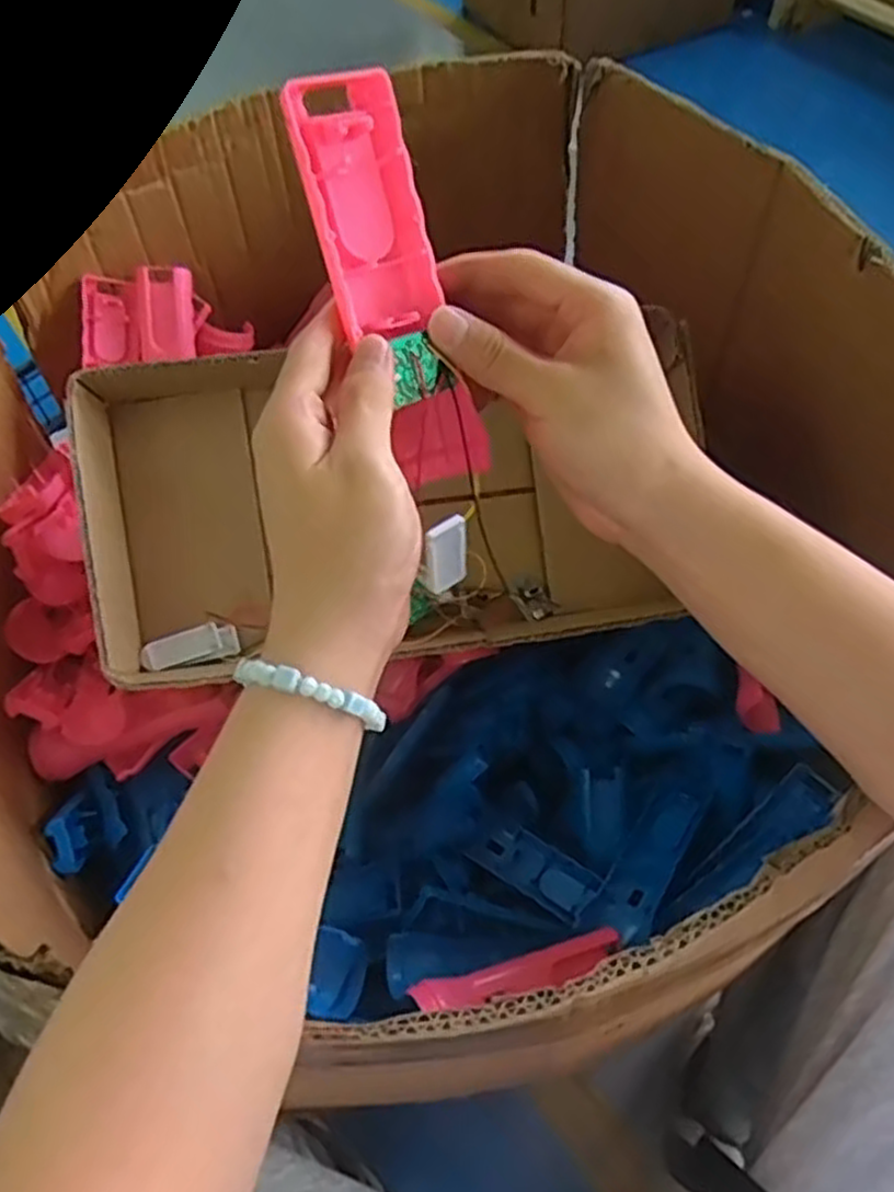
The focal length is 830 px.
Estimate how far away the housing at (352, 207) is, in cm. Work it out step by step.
Endpoints: (331, 73), (395, 338)
True size ≈ 10.6 cm
Size in pixels = √((395 - 331)² + (338 - 73)²) = 273 px
Distance = focal length · true size / size in pixels = 830 · 10.6 / 273 = 32.2 cm
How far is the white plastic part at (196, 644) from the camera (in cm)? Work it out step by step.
Endpoints: (140, 655), (239, 637)
True size ≈ 7.3 cm
Size in pixels = √((239 - 140)² + (655 - 637)²) = 101 px
Distance = focal length · true size / size in pixels = 830 · 7.3 / 101 = 60.0 cm
